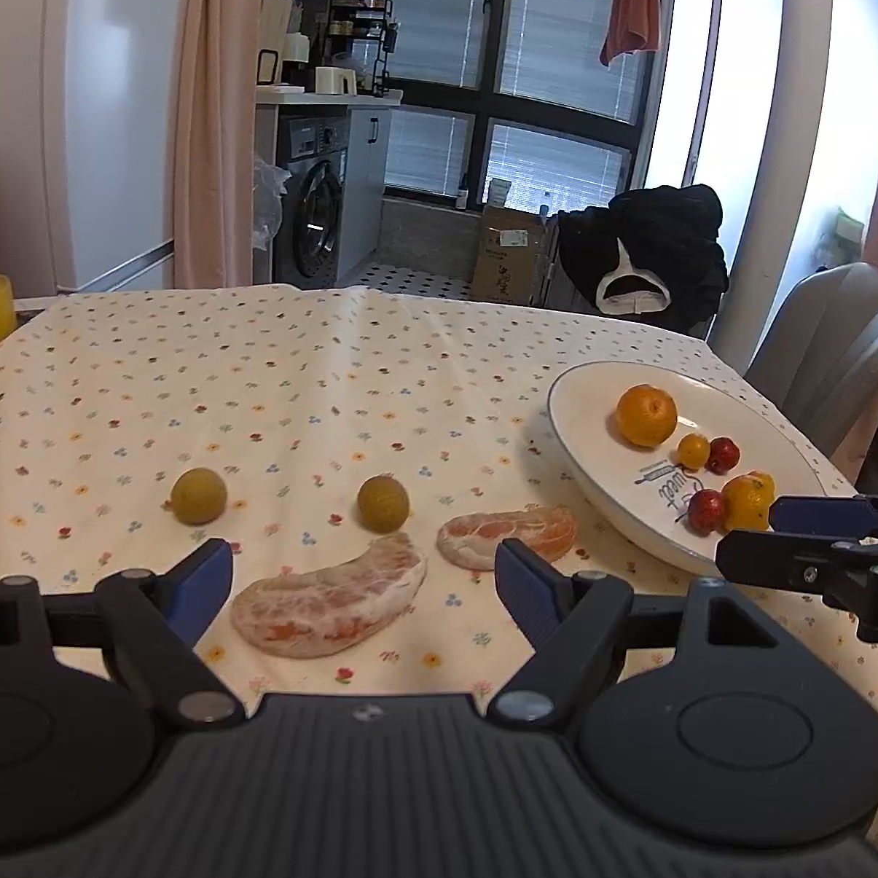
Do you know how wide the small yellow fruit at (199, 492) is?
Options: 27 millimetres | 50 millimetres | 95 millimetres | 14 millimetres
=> 27 millimetres
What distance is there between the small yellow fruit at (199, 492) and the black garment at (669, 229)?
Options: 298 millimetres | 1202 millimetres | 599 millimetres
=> 1202 millimetres
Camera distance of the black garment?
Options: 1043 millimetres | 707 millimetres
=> 1043 millimetres
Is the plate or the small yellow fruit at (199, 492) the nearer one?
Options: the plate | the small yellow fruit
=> the small yellow fruit
